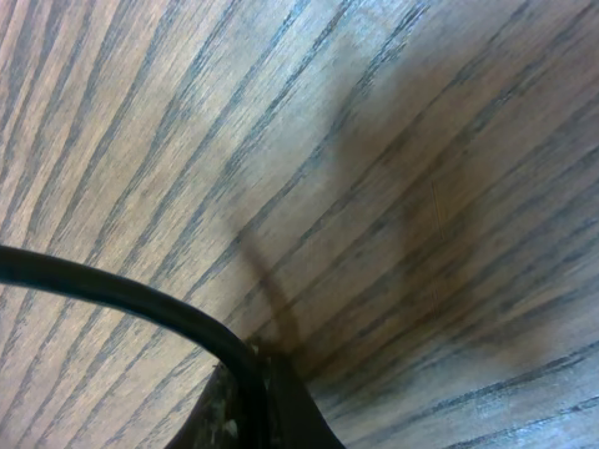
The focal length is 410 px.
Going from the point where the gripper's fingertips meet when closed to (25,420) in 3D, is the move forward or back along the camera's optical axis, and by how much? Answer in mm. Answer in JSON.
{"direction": "forward", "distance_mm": 44}

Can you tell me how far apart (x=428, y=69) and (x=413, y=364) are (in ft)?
0.191

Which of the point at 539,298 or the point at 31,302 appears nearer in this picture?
the point at 539,298

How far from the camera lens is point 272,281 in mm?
91

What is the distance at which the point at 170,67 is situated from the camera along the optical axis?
8.4 cm

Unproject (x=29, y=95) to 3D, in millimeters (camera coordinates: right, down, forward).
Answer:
(-69, -33, 97)

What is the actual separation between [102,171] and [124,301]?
0.155ft

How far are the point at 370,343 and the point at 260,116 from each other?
0.174ft

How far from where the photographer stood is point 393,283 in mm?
83

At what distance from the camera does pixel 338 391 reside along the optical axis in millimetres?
94

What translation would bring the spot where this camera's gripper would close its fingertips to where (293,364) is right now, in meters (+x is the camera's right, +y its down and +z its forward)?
(0.006, -0.001, 0.001)

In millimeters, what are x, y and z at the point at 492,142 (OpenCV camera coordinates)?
(32, -14, 71)

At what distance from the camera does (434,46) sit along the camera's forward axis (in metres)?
0.069

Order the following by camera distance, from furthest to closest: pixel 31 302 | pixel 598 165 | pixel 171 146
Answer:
pixel 31 302, pixel 171 146, pixel 598 165

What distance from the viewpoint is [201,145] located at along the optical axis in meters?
0.087

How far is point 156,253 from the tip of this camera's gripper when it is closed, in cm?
3.9

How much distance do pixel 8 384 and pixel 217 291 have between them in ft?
0.332

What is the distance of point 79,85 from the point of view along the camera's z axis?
9.2 centimetres

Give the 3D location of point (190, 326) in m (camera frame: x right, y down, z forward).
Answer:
(-0.020, 0.018, 0.071)

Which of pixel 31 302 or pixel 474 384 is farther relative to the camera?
pixel 31 302

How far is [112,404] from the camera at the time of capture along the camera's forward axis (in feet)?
0.395

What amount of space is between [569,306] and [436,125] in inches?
1.56

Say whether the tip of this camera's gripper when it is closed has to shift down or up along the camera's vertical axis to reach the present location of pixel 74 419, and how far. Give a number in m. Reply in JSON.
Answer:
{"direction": "down", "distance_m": 0.031}

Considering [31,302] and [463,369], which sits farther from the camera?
[31,302]

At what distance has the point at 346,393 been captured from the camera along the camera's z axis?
94 millimetres

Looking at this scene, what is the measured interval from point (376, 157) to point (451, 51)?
0.021m

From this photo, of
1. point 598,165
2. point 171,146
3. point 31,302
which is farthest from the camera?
point 31,302
